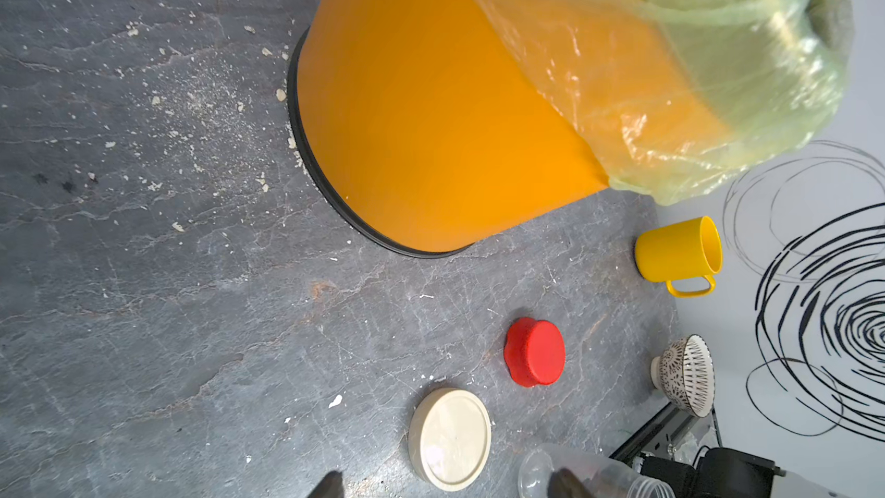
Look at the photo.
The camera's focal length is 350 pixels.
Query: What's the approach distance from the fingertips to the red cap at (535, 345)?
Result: Approximately 0.238 metres.
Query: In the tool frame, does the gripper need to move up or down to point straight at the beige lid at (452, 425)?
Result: Down.
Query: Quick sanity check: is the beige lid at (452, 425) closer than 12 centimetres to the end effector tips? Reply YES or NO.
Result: NO.
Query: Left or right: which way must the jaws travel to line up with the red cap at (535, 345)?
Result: Right.
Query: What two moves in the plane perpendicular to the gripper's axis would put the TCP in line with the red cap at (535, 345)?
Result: Right: 0.093 metres, down: 0.133 metres.
